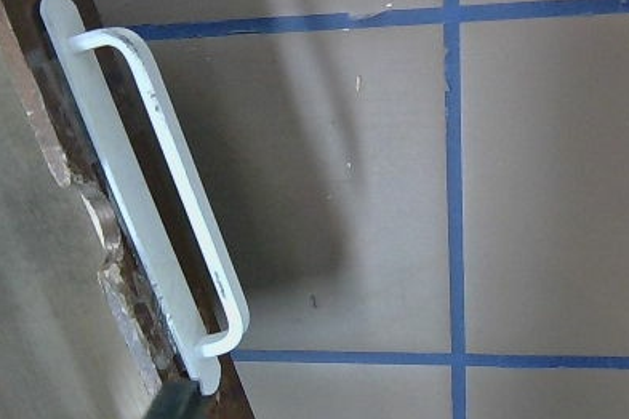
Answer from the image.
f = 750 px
How far does the hand need to go straight ahead to be even with the white handle near (x=76, y=43)? Reply in plain English. Approximately 7.4 in.
Would the gripper have to move left or right to meet the white handle near (x=76, y=43)? Reply in plain English. Left!
The white handle near (x=76, y=43): how far above or below the gripper axis, as the wrist camera sees it? Reply in plain English. 3.0 in up in the tool frame.
